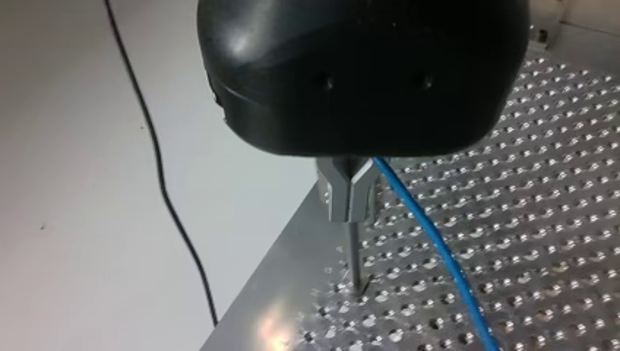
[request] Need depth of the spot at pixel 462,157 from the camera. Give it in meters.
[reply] 0.378 m.
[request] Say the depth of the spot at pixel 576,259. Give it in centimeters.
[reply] 31.7 cm.
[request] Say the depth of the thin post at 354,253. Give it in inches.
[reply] 10.7 in.
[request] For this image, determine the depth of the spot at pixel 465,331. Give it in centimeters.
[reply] 29.6 cm.
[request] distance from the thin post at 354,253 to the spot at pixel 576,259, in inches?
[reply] 6.6 in.
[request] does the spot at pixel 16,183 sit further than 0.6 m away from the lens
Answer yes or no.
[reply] Yes.
